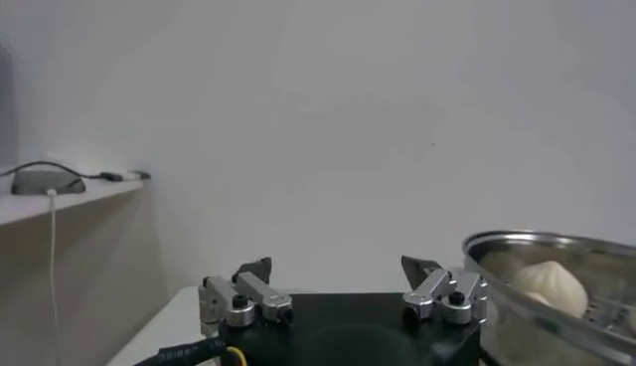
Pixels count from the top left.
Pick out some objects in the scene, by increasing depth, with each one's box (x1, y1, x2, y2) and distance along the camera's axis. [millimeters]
- metal steamer pot: [463, 231, 636, 366]; 240 mm
- white steamed bun: [511, 261, 588, 317]; 357 mm
- gray electronic device: [11, 170, 86, 196]; 453 mm

